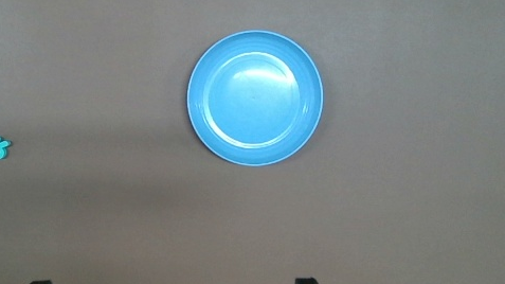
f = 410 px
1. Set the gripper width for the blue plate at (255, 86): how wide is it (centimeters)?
19.6 centimeters
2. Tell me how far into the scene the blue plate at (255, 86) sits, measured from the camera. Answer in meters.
0.613 meters
